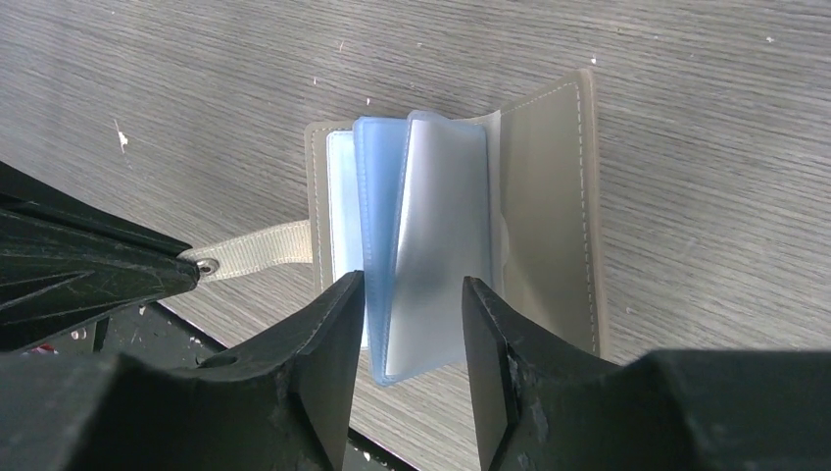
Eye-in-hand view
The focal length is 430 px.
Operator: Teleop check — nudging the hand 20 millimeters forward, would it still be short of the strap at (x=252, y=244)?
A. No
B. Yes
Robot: B
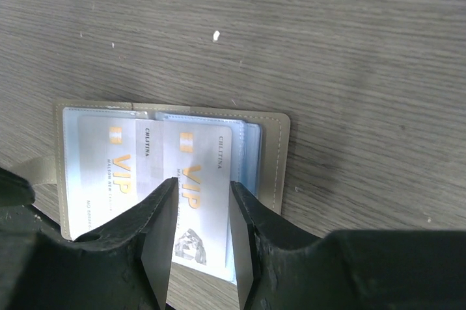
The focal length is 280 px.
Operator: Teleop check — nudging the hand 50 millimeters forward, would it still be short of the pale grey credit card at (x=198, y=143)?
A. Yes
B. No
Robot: B
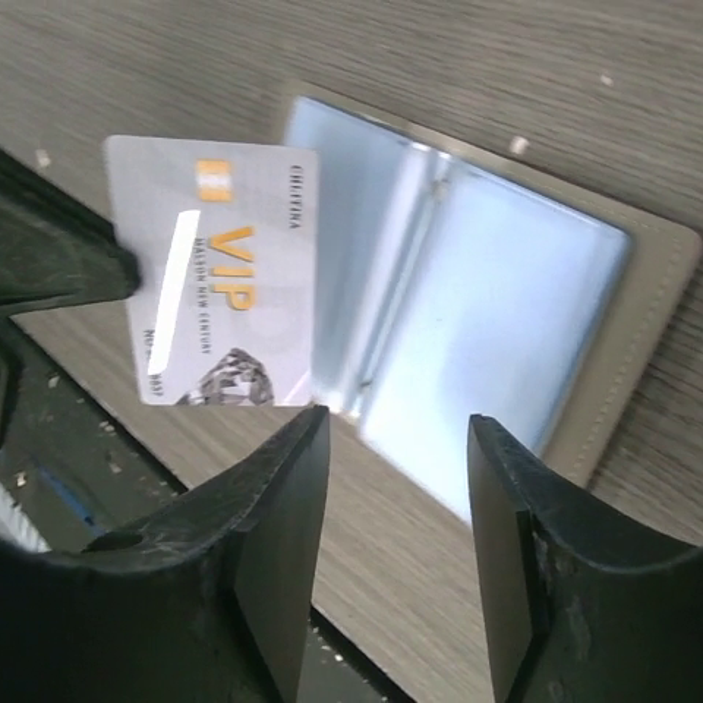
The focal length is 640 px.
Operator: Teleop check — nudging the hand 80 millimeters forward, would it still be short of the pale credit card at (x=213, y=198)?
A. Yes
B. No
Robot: B
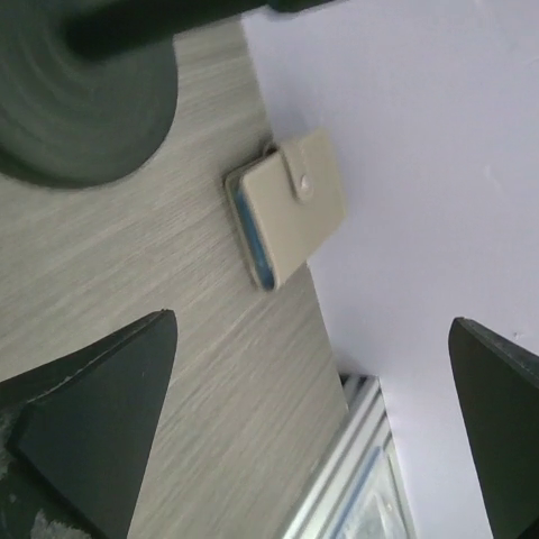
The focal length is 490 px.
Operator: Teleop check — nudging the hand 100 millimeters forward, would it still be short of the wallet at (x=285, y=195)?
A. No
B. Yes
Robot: B
